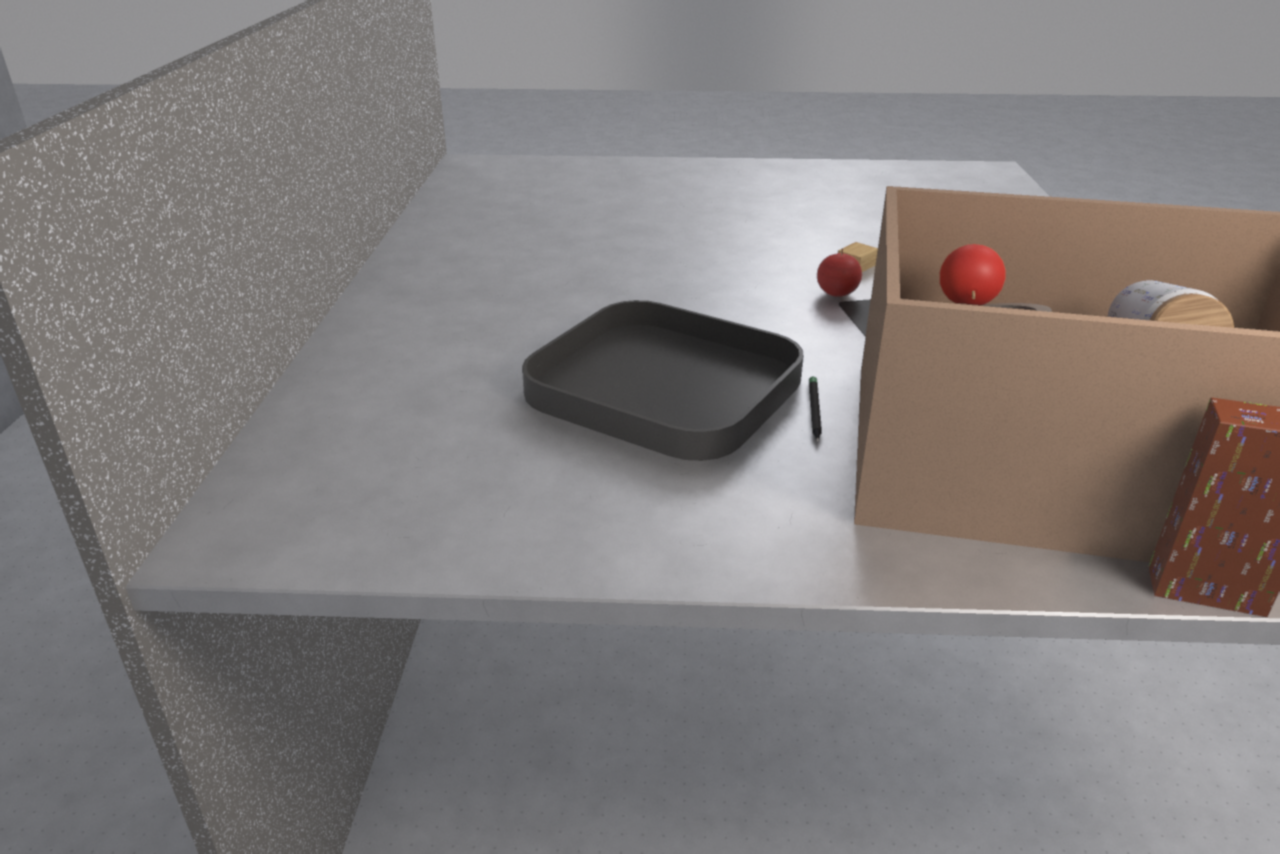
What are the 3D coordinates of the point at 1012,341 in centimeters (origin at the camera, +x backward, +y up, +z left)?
(-75.2, 6.7, -29.2)

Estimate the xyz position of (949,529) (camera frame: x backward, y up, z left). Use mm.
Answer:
(-855, -91, -276)

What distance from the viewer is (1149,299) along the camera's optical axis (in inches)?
32.80

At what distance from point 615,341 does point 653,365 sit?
77mm

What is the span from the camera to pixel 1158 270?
983 mm

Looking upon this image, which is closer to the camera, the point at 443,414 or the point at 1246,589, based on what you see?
the point at 1246,589

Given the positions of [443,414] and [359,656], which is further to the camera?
[359,656]

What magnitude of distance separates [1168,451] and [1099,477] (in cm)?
5.5

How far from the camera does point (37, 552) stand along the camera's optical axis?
75.68 inches

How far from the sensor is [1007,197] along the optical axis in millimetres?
977

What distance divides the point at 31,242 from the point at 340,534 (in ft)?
1.094

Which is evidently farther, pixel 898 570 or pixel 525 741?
pixel 525 741

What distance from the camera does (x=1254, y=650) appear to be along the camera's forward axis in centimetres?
169.6

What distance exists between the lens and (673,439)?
0.956 meters

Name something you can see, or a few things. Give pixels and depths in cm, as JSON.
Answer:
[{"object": "pen", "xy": [815, 407], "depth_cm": 103.1}, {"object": "box", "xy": [1225, 514], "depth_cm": 73.7}]

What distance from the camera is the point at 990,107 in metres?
4.993

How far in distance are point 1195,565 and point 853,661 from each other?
0.957 metres

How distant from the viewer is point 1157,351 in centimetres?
73.2
